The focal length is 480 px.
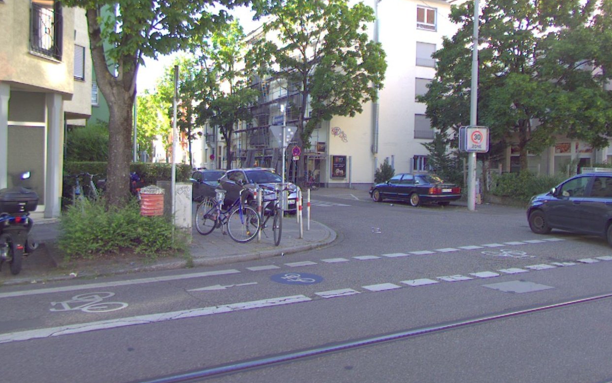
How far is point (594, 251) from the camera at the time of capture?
9728 mm

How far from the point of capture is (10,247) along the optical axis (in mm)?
6037

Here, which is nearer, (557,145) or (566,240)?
(566,240)

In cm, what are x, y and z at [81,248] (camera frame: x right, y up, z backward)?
(-340, -83, -706)

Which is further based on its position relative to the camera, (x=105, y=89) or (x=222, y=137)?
(x=222, y=137)

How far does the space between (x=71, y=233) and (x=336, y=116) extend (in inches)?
1178

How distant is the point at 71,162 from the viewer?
13444 millimetres

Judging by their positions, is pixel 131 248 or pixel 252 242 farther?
pixel 252 242

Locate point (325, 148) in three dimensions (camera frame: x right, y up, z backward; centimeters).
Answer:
(132, 301, -3563)

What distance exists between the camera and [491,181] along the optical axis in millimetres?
22566

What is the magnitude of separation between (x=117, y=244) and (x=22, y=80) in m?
4.59

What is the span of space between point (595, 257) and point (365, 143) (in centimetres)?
2841

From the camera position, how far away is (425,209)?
57.6ft

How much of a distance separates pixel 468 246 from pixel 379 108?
94.3ft

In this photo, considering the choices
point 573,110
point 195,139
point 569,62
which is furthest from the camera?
point 195,139

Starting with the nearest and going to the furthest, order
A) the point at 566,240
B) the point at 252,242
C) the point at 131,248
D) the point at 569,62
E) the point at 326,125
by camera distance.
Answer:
the point at 131,248 < the point at 252,242 < the point at 566,240 < the point at 569,62 < the point at 326,125

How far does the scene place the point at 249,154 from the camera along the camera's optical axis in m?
43.6

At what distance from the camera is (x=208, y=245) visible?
8.38m

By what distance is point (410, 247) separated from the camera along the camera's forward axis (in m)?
9.33

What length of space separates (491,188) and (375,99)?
16537 millimetres

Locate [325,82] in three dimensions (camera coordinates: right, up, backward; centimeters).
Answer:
(113, 647, -2999)

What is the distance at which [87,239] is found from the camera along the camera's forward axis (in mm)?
7154

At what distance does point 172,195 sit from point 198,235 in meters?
1.12
